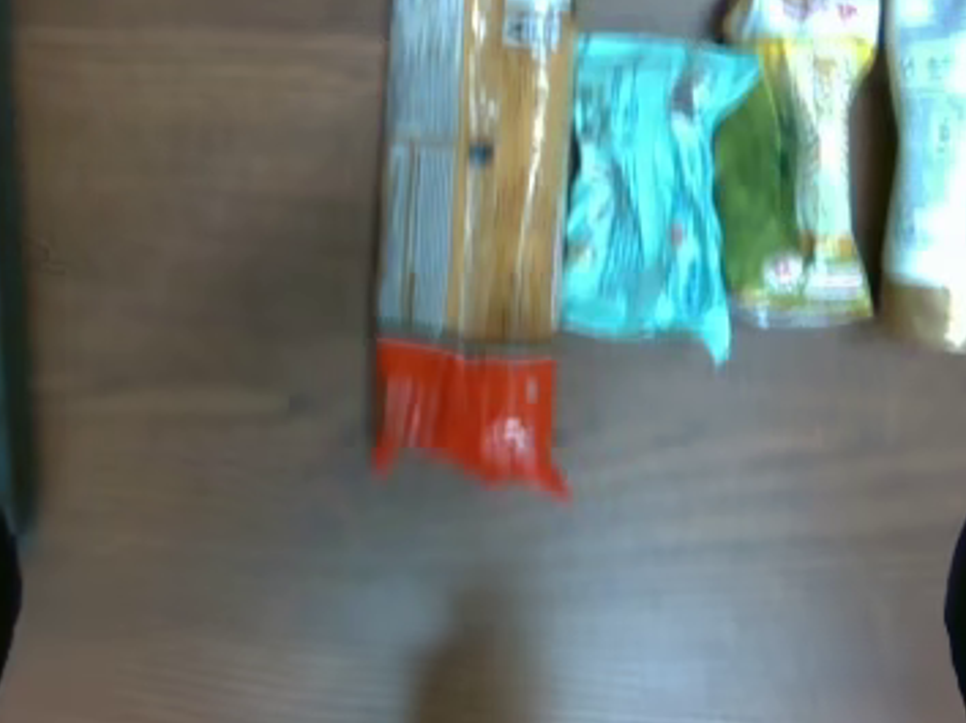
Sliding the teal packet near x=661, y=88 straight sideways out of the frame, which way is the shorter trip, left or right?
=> right
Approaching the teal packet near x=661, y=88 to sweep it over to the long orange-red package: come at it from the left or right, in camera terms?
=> right
